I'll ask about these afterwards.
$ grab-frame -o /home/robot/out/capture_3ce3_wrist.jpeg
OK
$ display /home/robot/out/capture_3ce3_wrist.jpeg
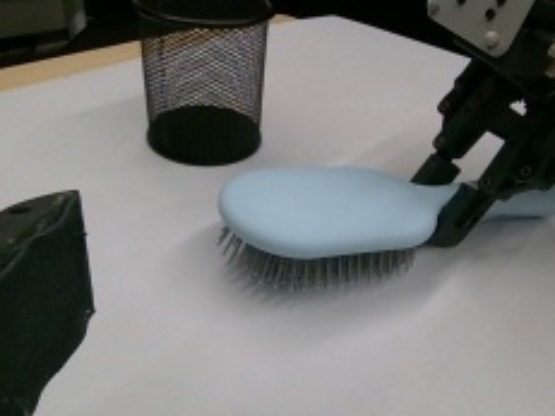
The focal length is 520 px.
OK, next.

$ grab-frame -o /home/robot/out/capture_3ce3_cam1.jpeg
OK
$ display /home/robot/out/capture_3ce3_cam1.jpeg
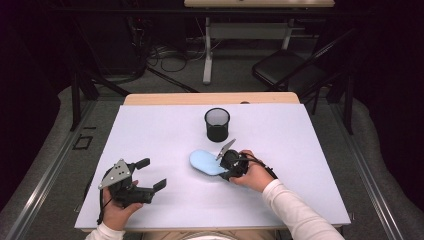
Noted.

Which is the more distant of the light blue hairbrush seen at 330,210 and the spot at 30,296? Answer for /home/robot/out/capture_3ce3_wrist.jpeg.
light blue hairbrush seen at 330,210
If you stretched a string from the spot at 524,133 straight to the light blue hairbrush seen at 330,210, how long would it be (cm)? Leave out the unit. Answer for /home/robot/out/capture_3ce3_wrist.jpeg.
10.6
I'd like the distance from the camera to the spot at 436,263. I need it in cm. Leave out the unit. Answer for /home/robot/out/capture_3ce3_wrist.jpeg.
29.8
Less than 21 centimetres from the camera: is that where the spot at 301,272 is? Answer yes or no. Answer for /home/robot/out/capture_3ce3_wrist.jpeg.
No.
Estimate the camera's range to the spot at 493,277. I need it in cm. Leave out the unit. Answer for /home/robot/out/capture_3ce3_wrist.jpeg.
29.2
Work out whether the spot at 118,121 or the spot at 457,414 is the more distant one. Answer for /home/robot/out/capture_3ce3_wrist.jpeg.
spot at 118,121
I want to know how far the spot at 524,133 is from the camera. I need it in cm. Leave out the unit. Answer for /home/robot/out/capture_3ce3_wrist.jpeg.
25.9
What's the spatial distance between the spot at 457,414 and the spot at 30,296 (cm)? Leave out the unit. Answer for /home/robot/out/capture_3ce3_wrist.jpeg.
19.4
